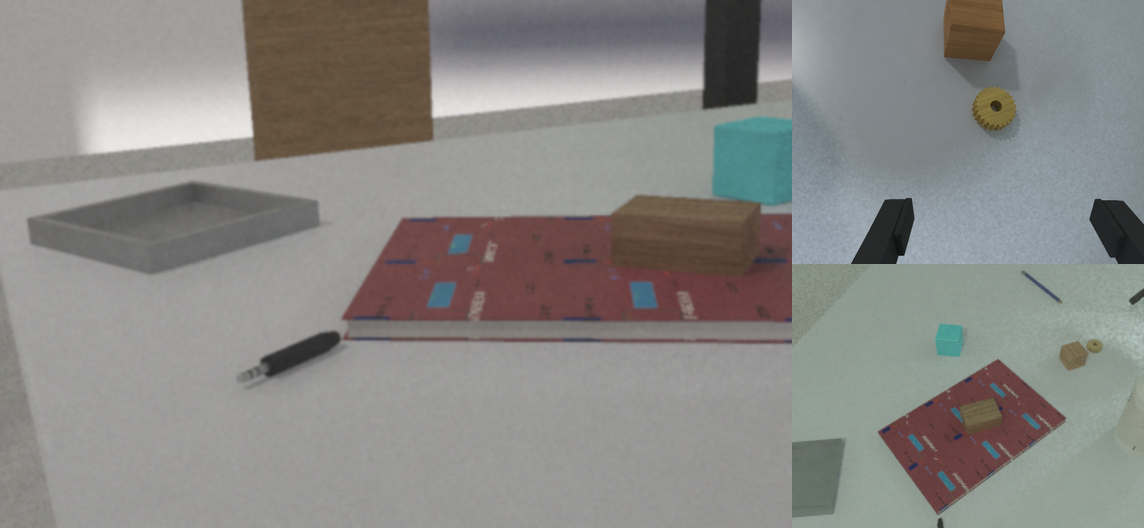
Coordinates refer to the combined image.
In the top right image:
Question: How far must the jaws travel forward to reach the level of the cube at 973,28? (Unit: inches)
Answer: 3.5

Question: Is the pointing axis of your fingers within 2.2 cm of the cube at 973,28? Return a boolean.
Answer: false

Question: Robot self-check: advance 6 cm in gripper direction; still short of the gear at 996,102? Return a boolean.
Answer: true

